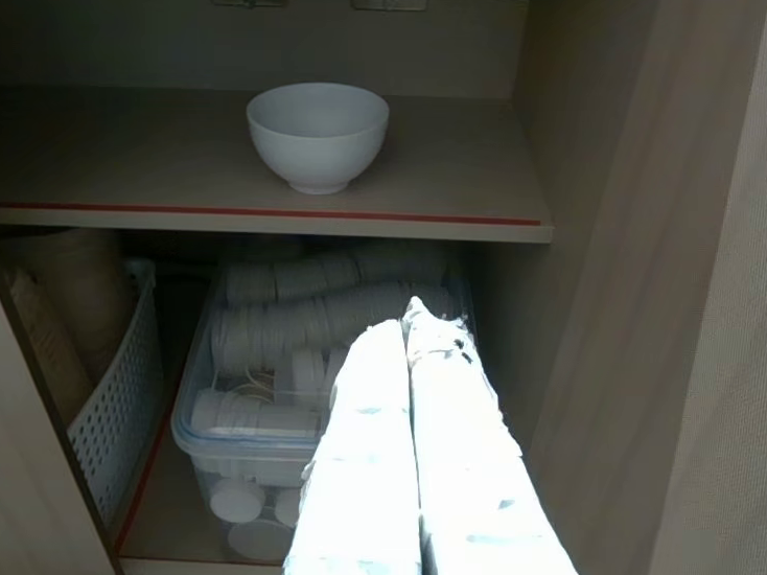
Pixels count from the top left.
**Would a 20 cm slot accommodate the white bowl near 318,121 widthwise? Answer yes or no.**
Yes

